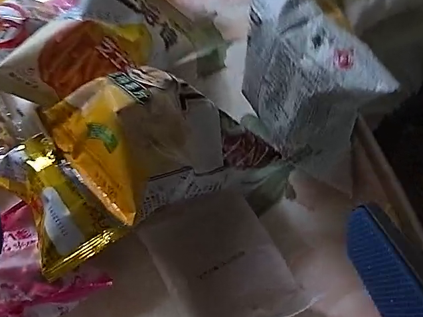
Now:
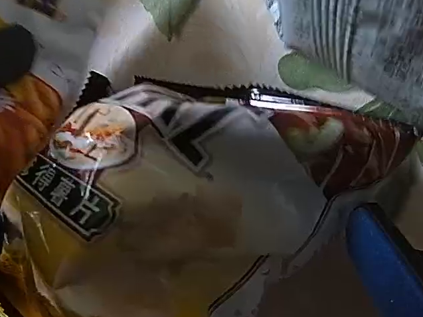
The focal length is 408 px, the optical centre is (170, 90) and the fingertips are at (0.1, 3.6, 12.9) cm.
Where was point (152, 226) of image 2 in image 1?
[156, 116]
